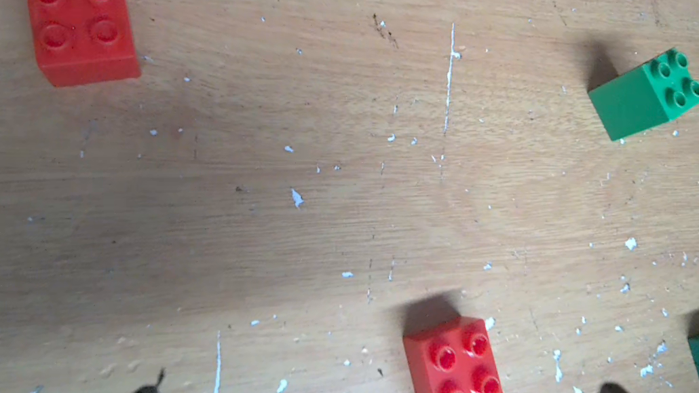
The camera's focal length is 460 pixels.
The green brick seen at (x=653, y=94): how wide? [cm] about 3.1 cm
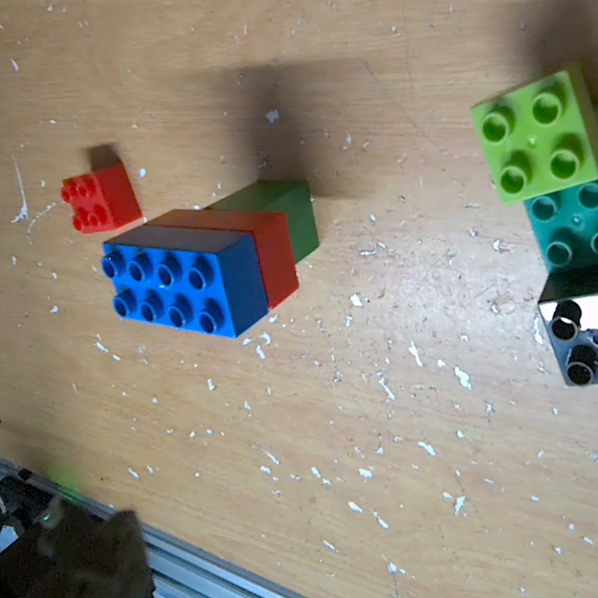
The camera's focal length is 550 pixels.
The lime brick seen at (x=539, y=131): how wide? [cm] about 3.3 cm
